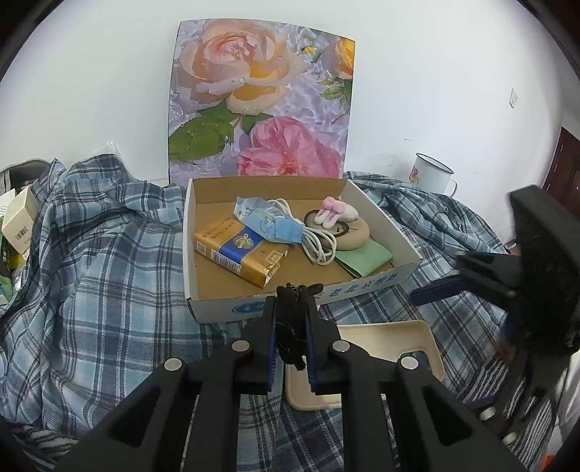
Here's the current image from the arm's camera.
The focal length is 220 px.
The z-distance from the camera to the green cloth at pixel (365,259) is twenty-four centimetres.
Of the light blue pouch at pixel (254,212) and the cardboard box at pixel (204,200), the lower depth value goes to the light blue pouch.
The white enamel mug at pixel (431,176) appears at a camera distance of forty-one centimetres.
